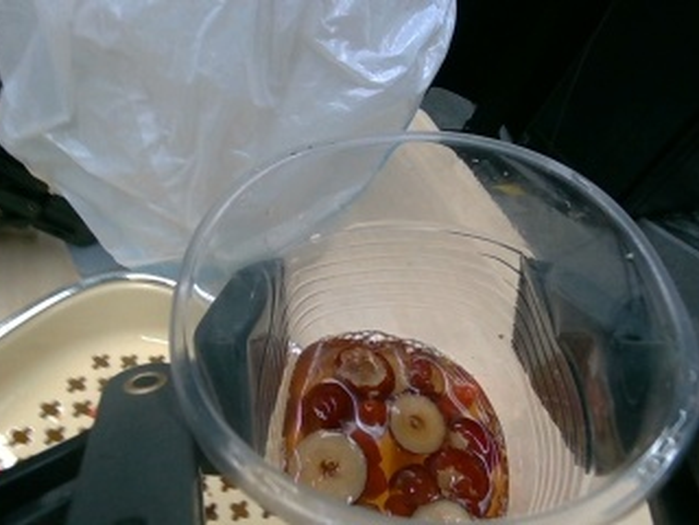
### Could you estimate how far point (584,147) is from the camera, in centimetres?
about 157 cm

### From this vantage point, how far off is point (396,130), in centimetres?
about 27 cm

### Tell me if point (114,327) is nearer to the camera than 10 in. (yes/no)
yes

